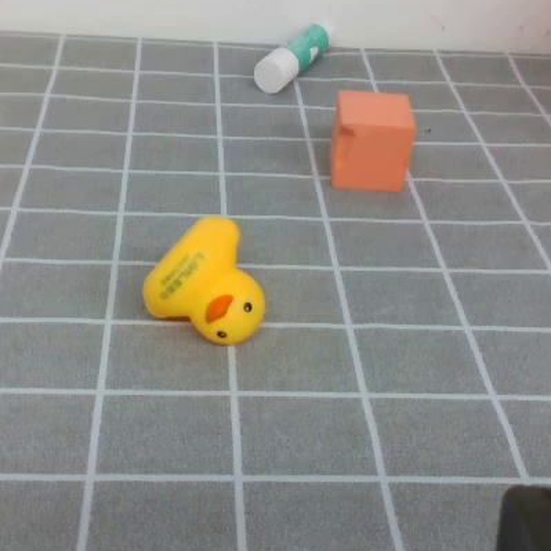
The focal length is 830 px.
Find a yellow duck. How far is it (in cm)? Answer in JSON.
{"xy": [198, 283], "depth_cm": 31.1}
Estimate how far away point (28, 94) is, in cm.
48.8
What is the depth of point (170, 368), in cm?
32.0
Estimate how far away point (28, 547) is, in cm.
25.6
